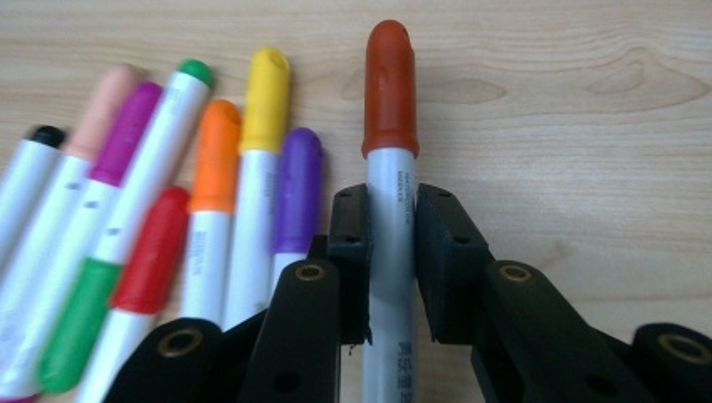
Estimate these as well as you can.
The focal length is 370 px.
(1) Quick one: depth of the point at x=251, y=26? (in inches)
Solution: 6.7
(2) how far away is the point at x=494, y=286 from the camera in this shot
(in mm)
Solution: 68
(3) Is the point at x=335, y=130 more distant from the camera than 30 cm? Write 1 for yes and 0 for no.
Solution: 0
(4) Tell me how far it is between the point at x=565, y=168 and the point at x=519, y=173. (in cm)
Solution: 1.5
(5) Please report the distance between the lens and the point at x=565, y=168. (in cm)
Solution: 12.7
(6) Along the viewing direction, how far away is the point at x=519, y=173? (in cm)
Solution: 12.9
